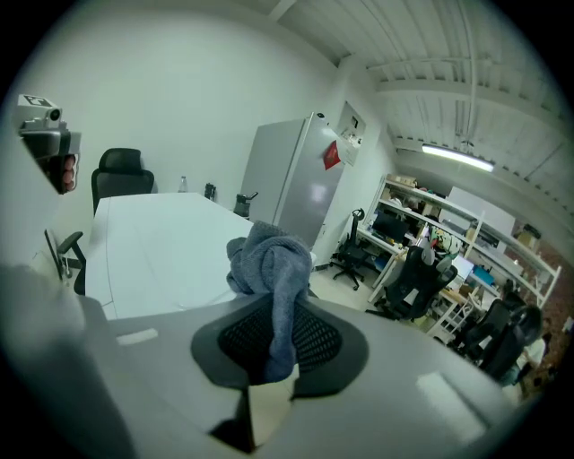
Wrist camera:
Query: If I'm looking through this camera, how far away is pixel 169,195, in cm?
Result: Around 32 cm.
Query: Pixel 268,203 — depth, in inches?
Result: Around 32 in.
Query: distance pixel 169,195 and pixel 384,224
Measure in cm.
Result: Around 282 cm.
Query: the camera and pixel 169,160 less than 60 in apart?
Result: Yes.
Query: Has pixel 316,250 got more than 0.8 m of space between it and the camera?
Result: Yes.
